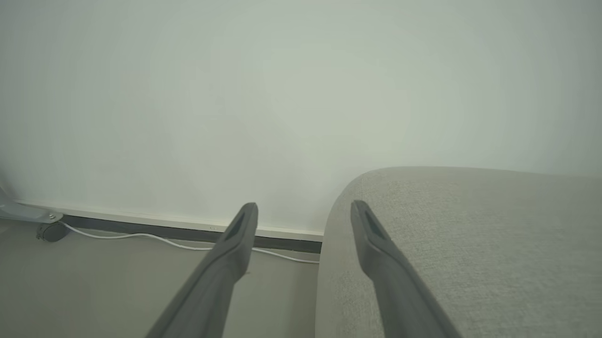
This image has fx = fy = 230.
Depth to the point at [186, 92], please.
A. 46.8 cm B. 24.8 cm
A. 46.8 cm
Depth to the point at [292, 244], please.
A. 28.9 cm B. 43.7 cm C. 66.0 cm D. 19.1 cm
C. 66.0 cm
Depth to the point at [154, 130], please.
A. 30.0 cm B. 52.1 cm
B. 52.1 cm
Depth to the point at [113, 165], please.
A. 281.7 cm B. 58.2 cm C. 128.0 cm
B. 58.2 cm
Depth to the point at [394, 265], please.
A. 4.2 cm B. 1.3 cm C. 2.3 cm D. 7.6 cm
D. 7.6 cm
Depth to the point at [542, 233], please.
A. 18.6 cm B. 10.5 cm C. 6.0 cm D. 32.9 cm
A. 18.6 cm
